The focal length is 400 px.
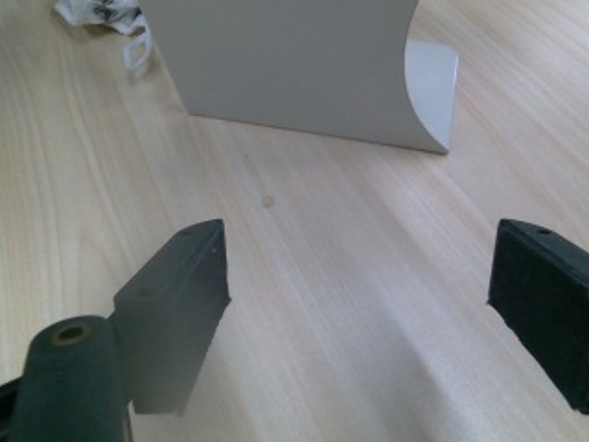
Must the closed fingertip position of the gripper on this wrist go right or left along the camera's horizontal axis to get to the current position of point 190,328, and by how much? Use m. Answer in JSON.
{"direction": "left", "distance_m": 0.036}

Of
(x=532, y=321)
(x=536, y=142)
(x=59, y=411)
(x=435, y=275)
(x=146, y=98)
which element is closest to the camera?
(x=59, y=411)

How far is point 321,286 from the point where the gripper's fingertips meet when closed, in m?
0.055

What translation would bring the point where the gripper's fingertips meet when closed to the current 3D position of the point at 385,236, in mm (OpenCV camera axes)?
(23, 0, 60)

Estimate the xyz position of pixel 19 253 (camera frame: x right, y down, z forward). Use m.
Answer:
(-0.120, 0.014, 0.184)

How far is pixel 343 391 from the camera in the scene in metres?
0.141

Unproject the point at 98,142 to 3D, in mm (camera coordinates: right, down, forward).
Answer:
(-101, -41, 214)

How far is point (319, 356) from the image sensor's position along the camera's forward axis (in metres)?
0.148

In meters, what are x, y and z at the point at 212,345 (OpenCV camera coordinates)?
(-0.031, 0.047, 0.154)

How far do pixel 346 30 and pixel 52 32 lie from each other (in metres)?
0.218

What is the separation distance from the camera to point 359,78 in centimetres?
16.7

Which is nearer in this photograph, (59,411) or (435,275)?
(59,411)

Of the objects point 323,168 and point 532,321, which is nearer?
point 532,321

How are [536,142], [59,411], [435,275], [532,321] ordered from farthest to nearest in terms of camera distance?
[536,142] > [435,275] > [532,321] > [59,411]

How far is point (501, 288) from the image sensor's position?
0.299 ft

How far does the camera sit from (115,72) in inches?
9.57

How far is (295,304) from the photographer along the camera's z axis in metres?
0.159

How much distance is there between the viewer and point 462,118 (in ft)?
0.659

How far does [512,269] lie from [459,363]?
7.0 centimetres

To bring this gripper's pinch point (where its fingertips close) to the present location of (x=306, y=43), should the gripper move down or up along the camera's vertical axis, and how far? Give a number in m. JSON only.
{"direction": "up", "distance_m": 0.079}

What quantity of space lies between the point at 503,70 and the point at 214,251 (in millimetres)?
206

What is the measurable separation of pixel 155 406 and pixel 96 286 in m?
0.116

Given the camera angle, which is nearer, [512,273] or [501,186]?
[512,273]

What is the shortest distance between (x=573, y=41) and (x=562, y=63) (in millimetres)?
23

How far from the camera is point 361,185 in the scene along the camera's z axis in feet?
0.610

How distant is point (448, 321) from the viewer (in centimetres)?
15.0

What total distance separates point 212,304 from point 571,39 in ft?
0.855
